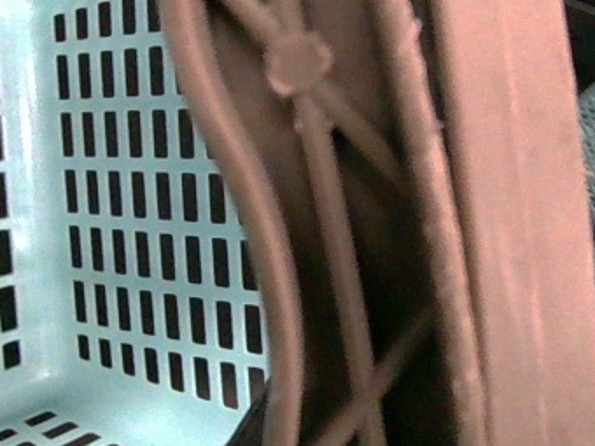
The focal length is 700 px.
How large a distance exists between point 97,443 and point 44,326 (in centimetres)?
6.8

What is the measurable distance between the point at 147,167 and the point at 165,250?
37 millimetres

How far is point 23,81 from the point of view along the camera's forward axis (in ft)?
1.102

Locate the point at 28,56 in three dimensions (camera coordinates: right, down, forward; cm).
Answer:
(-12.8, -8.0, 33.4)

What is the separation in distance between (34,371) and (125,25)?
6.77 inches

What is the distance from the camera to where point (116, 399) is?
0.330m

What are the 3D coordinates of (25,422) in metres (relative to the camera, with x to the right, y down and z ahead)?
(-0.123, 0.090, 0.332)

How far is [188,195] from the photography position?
0.295 m

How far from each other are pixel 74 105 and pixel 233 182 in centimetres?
29.3

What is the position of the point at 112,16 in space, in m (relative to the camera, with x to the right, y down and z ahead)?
(-0.079, -0.089, 0.297)

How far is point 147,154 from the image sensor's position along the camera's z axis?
30.5 cm

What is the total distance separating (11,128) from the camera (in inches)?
13.28

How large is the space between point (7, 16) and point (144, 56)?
8.0 cm

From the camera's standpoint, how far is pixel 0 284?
0.337 m

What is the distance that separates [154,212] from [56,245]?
6.4 cm

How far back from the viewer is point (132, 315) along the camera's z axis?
12.66 inches

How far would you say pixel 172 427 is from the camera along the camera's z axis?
312 millimetres

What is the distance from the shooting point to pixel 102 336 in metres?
0.334
